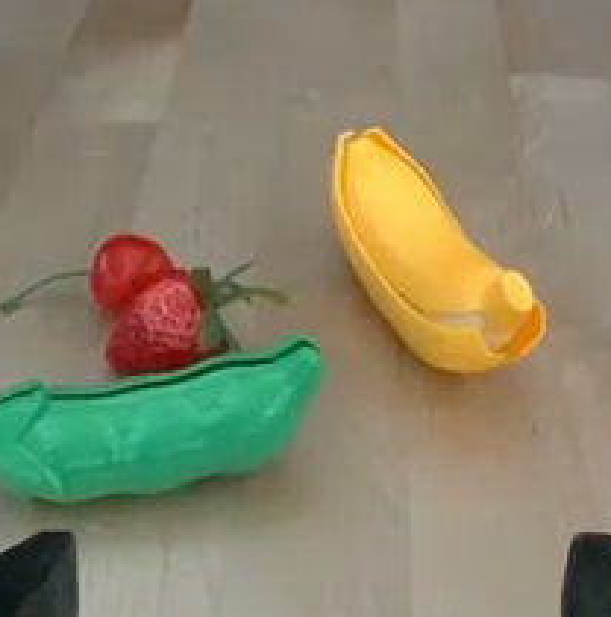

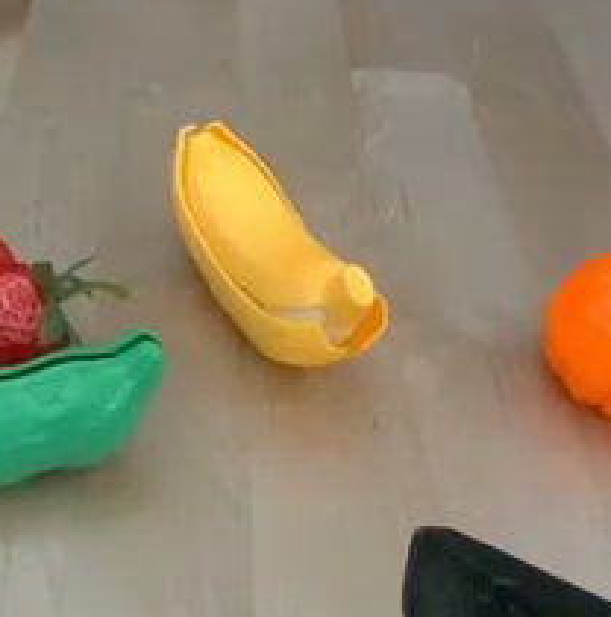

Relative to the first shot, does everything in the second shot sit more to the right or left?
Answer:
left
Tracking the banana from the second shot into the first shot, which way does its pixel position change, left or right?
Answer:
right
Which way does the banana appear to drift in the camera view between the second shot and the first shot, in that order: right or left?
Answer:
right
